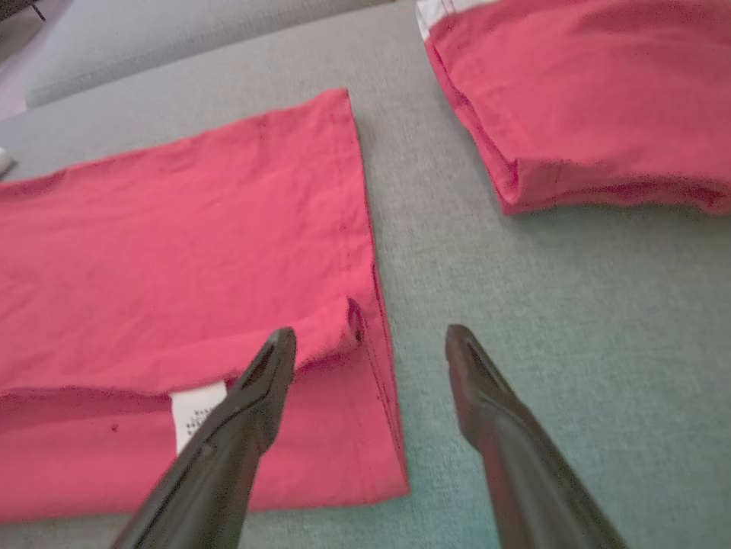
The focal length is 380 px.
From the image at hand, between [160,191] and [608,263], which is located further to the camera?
[160,191]

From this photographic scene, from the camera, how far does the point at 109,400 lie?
147mm

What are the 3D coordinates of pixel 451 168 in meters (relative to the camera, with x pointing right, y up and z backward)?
(0.046, 0.057, -0.201)

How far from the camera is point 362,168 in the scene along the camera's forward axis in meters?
0.201

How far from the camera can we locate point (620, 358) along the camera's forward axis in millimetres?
142

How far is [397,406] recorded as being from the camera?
0.145 m

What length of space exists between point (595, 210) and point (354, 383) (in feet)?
0.446

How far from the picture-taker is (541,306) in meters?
0.158

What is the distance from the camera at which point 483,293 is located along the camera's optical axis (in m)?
0.164

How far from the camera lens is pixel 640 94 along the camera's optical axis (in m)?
0.154

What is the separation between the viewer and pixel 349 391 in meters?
0.142

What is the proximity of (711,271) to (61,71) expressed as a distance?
0.713m

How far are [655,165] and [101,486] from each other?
0.240 m

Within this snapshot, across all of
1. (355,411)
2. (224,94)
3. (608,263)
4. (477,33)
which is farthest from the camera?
(224,94)

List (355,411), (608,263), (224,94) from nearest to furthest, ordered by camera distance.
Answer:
(355,411) < (608,263) < (224,94)

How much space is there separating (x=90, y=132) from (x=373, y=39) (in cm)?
23.2

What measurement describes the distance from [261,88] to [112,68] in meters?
0.366

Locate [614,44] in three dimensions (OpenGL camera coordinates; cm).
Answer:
(11.1, 10.2, -16.3)

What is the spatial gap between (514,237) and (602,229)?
3.9cm

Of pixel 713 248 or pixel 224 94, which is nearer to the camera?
pixel 713 248

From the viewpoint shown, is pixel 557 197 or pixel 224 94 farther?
pixel 224 94

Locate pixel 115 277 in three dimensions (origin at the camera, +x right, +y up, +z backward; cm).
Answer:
(-12.4, -0.1, -18.4)

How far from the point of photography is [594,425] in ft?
0.438
